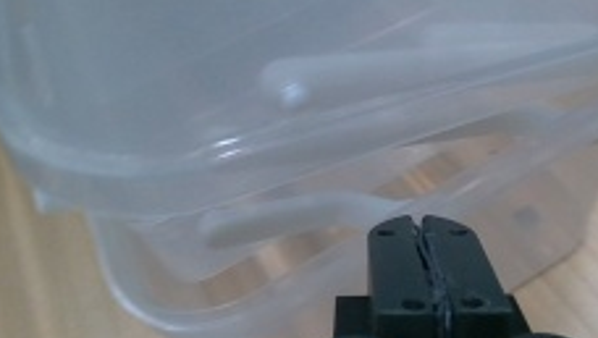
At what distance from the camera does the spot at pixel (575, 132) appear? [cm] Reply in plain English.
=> About 16.5 centimetres from the camera.
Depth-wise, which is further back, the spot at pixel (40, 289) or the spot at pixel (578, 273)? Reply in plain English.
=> It would be the spot at pixel (40, 289).
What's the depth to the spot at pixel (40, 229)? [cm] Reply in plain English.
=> Depth: 32.8 centimetres.
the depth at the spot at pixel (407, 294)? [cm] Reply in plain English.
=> The spot at pixel (407, 294) sits about 8.2 centimetres away.
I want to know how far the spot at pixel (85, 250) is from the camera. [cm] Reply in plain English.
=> Around 31.0 centimetres.
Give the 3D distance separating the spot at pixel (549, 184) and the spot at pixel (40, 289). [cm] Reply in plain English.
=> Around 24.9 centimetres.
